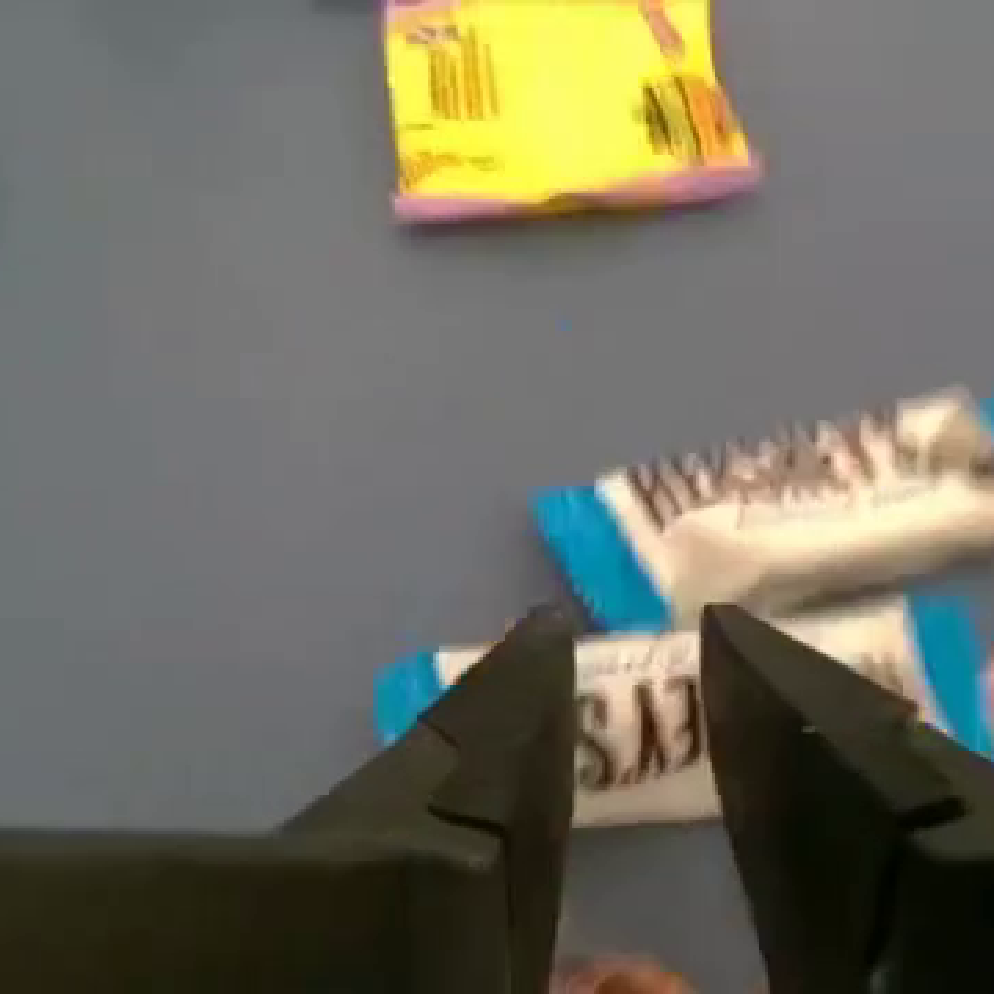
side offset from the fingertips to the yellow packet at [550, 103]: left by 12 millimetres
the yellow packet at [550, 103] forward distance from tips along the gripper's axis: 121 millimetres
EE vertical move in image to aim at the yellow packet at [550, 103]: up
